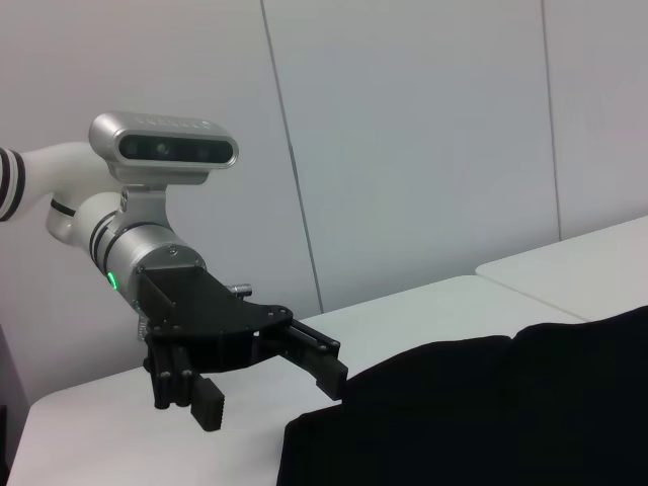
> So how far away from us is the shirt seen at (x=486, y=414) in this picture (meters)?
0.508
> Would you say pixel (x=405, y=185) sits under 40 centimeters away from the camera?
no
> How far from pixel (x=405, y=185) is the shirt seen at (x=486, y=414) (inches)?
16.8
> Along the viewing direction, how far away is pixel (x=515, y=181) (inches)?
35.8
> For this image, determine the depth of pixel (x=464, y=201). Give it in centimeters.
89.8
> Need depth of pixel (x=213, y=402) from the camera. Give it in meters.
0.345
